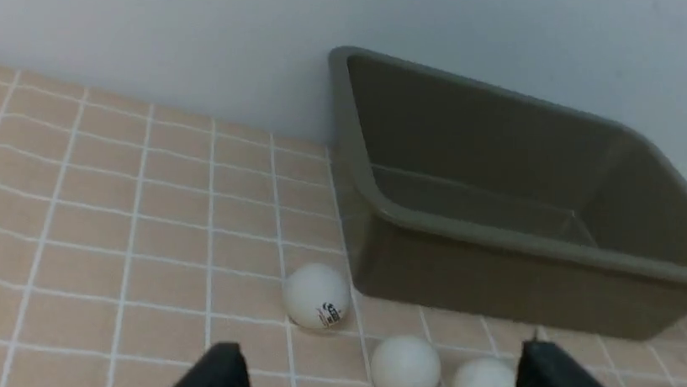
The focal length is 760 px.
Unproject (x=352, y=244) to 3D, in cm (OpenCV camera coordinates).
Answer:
(0.6, 3.4, 50.9)

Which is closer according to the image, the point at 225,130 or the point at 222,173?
the point at 222,173

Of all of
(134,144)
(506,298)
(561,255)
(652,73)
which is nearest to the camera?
(561,255)

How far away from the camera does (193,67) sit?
60.2 centimetres

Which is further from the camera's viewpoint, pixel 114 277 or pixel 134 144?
pixel 134 144

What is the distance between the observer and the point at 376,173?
2.073ft

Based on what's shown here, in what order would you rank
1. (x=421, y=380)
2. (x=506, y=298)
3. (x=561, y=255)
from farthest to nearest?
(x=506, y=298) > (x=561, y=255) > (x=421, y=380)

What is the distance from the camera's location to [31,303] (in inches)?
16.06

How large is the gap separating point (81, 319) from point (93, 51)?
251 mm

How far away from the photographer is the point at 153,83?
60.6 centimetres

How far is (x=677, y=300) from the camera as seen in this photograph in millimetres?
520

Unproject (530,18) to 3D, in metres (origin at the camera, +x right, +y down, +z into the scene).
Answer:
(0.151, -0.141, 0.611)

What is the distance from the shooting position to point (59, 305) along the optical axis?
0.41 meters

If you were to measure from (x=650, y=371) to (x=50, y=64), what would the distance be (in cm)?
50.0

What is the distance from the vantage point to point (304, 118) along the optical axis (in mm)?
642

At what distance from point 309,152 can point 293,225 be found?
0.341ft

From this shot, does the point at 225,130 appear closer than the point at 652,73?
Yes

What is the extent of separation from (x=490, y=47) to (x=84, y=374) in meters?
0.41

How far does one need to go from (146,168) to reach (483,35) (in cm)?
28.5

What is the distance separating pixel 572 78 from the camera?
65.1cm

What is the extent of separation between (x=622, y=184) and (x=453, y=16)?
21.5cm

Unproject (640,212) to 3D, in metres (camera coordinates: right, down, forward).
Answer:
(0.249, 0.016, 0.631)

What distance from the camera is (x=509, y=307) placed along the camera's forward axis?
0.52 m
